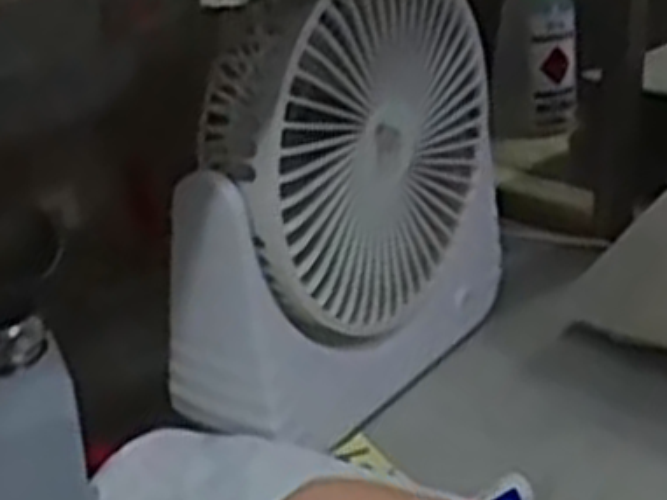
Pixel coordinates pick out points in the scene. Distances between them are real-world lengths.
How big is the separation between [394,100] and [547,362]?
0.524 ft

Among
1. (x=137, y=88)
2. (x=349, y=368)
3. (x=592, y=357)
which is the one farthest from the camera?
(x=137, y=88)

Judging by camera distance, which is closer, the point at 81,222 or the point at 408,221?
the point at 408,221

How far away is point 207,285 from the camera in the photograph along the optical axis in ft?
1.740

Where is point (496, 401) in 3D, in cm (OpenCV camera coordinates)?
(7.7, 7.1, 62.7)

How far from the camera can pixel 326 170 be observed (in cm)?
54.0

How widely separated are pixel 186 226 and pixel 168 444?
0.312 ft

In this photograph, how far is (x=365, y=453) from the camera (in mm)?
583

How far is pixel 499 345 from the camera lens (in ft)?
2.184

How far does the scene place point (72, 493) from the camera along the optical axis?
512 mm

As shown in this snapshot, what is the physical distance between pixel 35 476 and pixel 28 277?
76 mm

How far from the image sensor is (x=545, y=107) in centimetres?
93.3

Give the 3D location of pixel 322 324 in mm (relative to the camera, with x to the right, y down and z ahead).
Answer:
(-4, 31, 557)

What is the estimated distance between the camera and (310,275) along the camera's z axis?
0.546 metres

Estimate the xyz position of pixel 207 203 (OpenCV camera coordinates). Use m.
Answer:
(-0.049, -0.018, 0.516)

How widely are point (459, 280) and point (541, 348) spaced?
5.2 cm

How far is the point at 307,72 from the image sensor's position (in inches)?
20.54

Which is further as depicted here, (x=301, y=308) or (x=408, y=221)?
(x=408, y=221)

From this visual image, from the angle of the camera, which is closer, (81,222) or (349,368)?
(349,368)

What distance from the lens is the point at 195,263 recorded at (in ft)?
1.731

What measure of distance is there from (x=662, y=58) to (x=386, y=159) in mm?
426

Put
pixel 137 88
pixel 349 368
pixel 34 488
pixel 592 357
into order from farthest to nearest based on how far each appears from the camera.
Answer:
pixel 137 88, pixel 592 357, pixel 349 368, pixel 34 488
